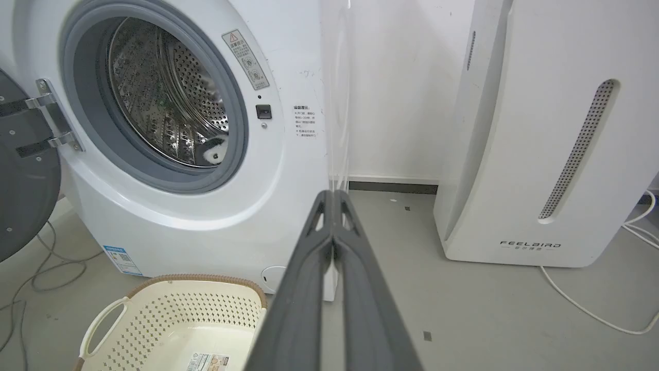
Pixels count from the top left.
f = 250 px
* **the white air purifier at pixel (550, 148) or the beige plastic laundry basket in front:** The white air purifier.
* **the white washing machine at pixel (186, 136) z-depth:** 0.649 m.
